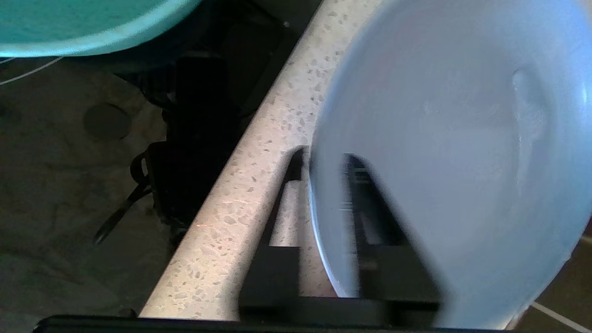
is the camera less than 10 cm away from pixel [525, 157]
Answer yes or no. no
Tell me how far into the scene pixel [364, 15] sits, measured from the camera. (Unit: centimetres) 15.4 cm
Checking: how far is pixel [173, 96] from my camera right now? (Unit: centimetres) 12.9 cm
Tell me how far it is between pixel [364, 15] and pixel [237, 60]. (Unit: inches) 2.8 in
